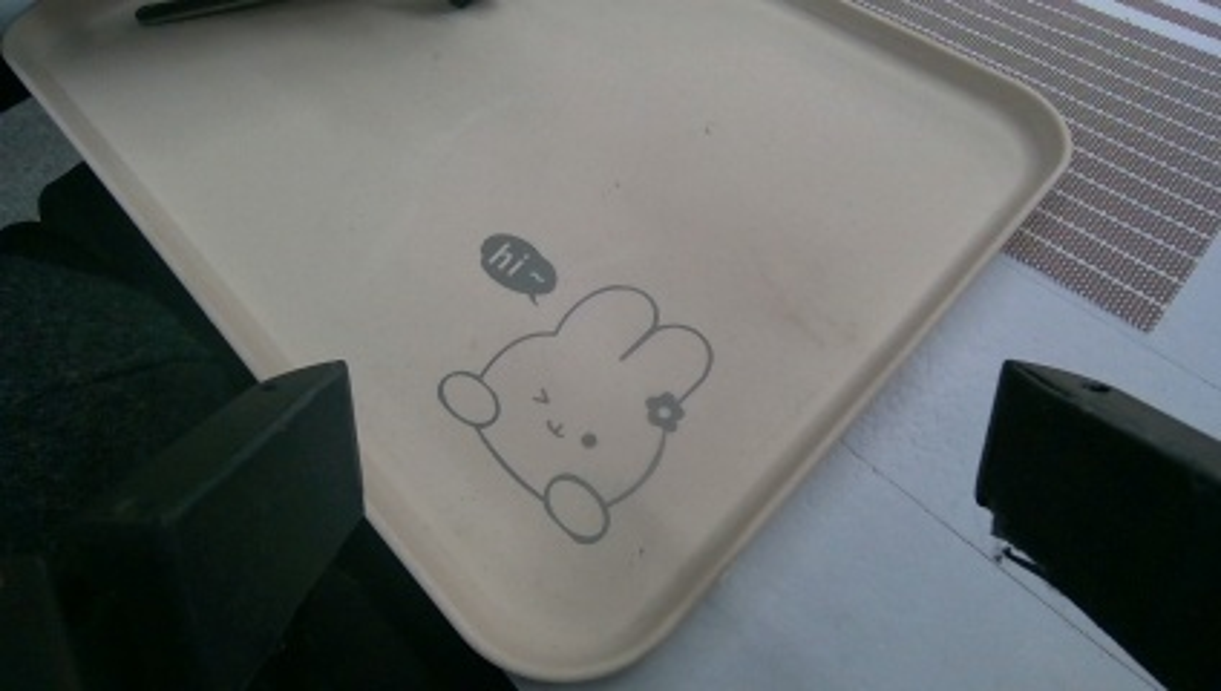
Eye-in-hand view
**Question:** In this photo, would you say the striped placemat near [1115, 234] is down or up from the printed drawing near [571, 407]?
**Answer:** Up

**Question:** Looking at the picture, would you say the printed drawing is left or right of the striped placemat near [1115, 234]?
**Answer:** Left

**Question:** If the gripper fingers can only open to 4 inches, is the printed drawing too wide to fit between them? Answer yes or no.
**Answer:** No

